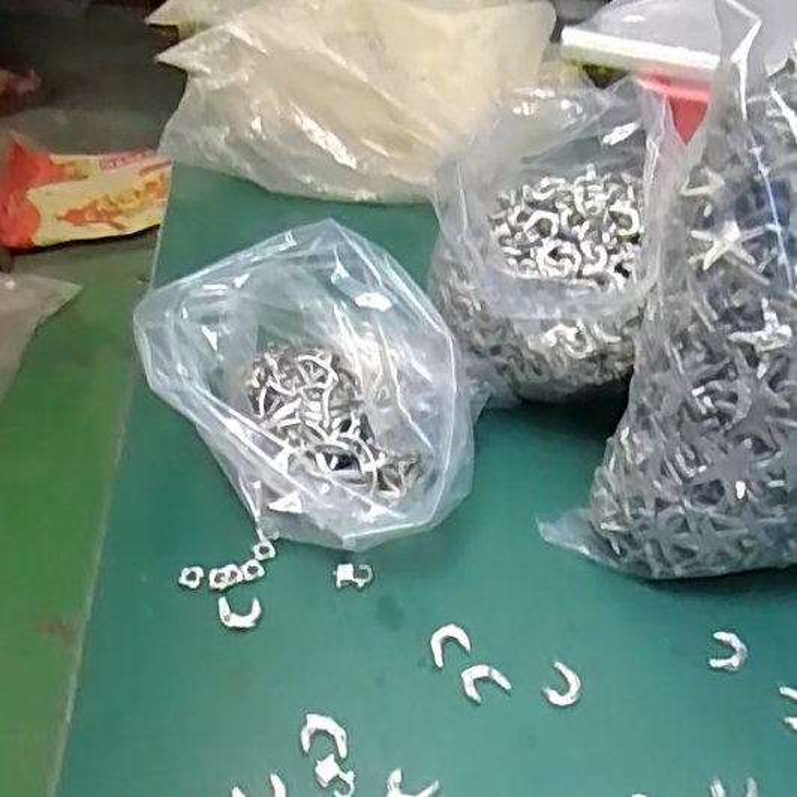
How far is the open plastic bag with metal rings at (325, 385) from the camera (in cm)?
39.9
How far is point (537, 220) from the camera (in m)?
0.39
